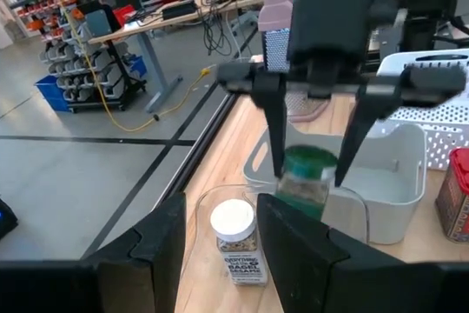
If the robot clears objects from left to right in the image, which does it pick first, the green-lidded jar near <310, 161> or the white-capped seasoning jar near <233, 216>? the white-capped seasoning jar
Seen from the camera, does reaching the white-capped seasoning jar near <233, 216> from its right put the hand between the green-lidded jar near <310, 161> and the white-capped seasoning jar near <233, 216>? yes
